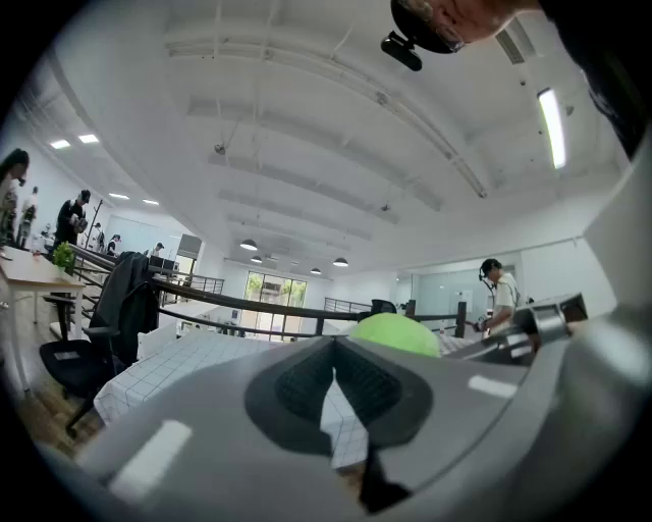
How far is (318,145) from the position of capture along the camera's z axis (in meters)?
2.179

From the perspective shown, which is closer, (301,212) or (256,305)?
(256,305)

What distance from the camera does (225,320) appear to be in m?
5.689

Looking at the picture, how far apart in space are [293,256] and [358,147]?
557.1 cm

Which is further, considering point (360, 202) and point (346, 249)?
point (346, 249)

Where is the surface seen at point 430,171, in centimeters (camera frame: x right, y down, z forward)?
(194.9, -172.0, 241.1)

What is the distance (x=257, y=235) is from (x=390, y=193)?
5094mm

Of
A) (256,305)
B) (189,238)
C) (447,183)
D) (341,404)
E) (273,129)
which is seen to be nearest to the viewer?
(341,404)

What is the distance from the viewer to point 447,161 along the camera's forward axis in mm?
1906

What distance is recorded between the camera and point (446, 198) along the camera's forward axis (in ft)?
9.551

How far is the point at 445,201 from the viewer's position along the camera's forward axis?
3018 mm

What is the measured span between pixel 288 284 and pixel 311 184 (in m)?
4.884

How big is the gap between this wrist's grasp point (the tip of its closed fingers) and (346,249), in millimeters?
6480

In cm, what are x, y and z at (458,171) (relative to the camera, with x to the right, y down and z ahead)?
(229.6, -158.1, 201.8)

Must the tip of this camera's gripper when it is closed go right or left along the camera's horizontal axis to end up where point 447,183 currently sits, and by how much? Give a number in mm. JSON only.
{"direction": "right", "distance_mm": 2431}

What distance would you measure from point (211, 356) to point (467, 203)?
4858mm

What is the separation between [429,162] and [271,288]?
22.991 feet

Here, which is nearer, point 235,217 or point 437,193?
point 437,193

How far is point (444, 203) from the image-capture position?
3.084 metres

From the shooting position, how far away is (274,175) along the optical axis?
3154 mm

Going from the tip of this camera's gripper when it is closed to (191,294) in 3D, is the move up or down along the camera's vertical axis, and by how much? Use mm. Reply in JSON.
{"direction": "down", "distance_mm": 195}

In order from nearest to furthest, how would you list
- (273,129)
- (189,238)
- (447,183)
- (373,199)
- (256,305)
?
1. (256,305)
2. (273,129)
3. (447,183)
4. (373,199)
5. (189,238)

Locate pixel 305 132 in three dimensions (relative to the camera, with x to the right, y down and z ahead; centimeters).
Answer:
(-38.9, -209.6, 205.9)

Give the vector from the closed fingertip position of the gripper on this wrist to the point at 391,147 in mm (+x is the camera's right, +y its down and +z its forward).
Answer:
(1057, -1991, 2059)

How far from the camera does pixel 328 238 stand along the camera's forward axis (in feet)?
19.122

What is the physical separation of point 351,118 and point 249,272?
672.2cm

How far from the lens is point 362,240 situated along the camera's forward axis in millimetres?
5625
